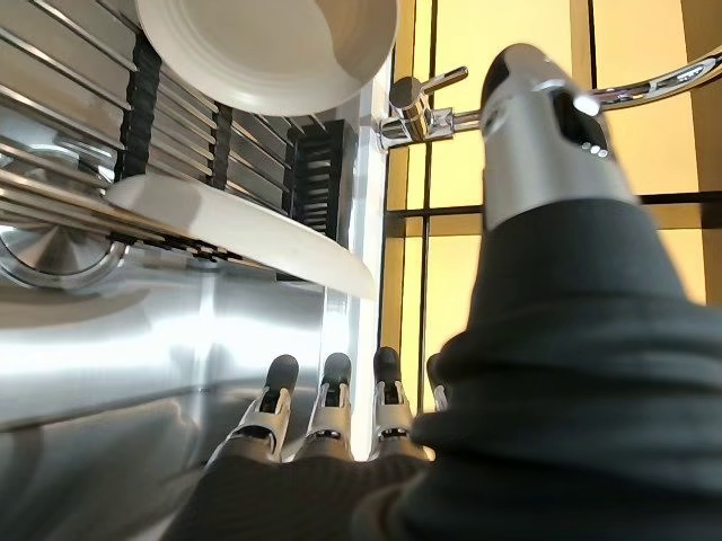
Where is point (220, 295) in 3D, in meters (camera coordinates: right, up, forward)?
(-0.170, -0.027, 0.446)

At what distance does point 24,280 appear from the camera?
1.006 ft

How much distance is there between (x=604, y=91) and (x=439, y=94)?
23.4 cm

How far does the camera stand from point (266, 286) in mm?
428

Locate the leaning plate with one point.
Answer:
(272, 51)

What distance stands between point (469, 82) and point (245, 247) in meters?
0.512

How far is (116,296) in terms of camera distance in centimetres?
37.0

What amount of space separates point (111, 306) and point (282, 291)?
0.585 ft

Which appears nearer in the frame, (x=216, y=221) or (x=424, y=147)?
(x=216, y=221)

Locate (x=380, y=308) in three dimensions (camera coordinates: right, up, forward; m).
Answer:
(0.038, -0.045, 0.461)

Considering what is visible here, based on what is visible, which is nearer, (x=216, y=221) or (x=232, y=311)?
(x=216, y=221)

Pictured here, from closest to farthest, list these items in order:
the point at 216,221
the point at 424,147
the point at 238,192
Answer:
the point at 216,221 → the point at 238,192 → the point at 424,147

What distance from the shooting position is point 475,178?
1.579 feet

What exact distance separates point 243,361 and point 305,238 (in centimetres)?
29.2

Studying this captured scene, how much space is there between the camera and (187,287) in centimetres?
43.3

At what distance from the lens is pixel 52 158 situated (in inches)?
8.19

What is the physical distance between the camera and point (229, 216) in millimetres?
166

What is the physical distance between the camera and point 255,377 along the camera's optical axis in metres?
0.411
